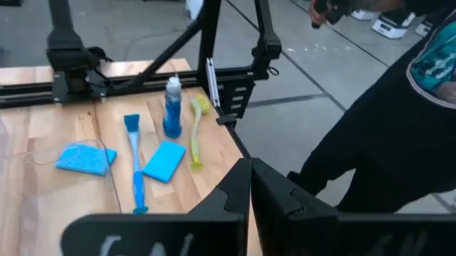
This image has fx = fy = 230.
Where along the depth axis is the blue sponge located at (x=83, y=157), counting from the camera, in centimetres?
Depth: 50.6 centimetres.
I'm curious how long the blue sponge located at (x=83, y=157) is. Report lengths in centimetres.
Best guess, 10.8 centimetres.
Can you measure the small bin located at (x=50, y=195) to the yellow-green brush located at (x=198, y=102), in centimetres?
About 41.5 centimetres apart.
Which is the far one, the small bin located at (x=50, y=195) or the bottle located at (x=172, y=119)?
The bottle.
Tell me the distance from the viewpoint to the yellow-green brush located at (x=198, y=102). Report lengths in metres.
It's about 0.695 metres away.
